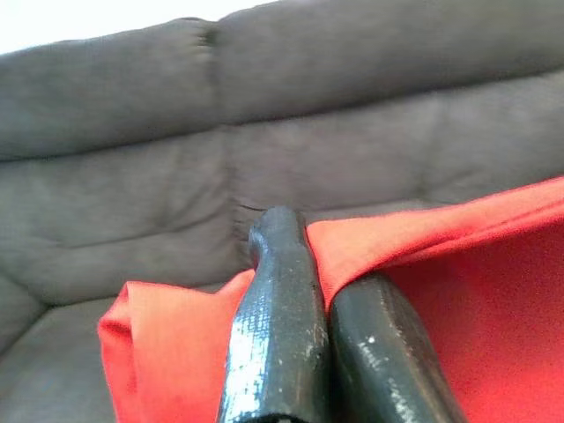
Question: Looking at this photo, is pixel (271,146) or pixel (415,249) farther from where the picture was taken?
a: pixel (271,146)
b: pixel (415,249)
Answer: a

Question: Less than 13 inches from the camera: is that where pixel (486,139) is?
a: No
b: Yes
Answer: a

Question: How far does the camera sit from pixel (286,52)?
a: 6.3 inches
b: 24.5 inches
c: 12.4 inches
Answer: b

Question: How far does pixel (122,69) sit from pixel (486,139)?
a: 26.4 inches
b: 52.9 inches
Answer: a

